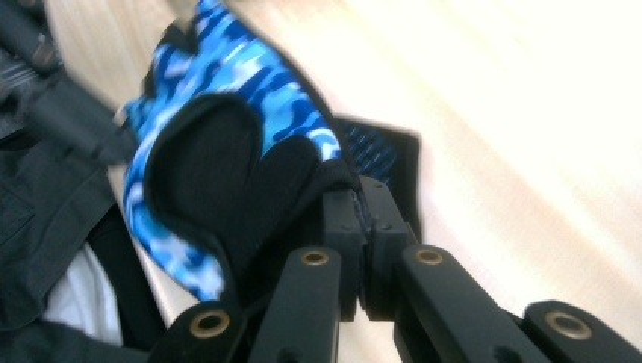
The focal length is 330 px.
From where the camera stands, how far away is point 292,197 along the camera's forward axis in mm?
87

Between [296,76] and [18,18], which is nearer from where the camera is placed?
[296,76]

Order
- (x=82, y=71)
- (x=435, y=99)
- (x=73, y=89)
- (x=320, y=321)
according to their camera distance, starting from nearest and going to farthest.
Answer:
1. (x=320, y=321)
2. (x=73, y=89)
3. (x=435, y=99)
4. (x=82, y=71)

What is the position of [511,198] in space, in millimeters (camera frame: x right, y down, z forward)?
(99, 9, 170)

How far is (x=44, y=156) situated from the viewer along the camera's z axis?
286 millimetres

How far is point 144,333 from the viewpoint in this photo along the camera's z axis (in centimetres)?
23.0

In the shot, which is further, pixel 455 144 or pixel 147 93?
pixel 455 144

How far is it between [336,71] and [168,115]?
0.427 ft

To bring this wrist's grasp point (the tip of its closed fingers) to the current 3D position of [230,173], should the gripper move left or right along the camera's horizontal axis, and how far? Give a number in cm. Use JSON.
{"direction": "left", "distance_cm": 3.5}

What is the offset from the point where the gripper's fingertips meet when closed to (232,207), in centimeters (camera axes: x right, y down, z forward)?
(-3.4, 0.1, -2.0)

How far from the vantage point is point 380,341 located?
148 millimetres

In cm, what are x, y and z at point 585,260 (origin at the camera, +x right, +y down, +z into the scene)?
(12.7, 3.8, 15.6)

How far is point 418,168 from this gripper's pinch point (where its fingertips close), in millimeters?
82

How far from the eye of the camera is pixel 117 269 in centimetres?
24.8

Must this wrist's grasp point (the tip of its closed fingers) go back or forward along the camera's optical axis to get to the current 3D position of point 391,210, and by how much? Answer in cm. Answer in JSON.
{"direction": "back", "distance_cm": 2.7}

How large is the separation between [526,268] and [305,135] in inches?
5.20

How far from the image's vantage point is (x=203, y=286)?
0.087m

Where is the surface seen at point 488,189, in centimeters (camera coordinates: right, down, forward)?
(8.8, 0.4, 17.3)

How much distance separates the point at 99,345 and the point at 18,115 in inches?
6.96

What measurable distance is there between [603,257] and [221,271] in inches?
6.93

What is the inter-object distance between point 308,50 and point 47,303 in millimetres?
263

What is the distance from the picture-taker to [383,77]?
20.6 centimetres

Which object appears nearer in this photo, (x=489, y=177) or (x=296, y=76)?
(x=296, y=76)

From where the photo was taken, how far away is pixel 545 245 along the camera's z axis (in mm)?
160

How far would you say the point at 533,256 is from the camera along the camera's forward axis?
15.8cm

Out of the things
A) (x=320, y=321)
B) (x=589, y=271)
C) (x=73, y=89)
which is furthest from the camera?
(x=589, y=271)
